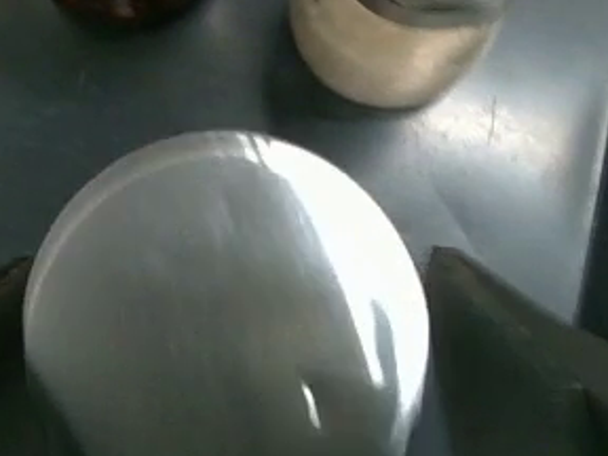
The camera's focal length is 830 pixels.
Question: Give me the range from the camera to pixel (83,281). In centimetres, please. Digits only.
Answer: 11.3

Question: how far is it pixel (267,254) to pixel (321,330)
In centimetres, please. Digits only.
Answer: 1.3

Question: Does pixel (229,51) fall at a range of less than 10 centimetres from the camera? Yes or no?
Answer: no

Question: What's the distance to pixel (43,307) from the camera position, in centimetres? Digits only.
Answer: 11.3

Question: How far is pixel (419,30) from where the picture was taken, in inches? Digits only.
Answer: 7.6

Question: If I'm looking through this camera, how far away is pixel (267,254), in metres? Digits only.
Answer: 0.114

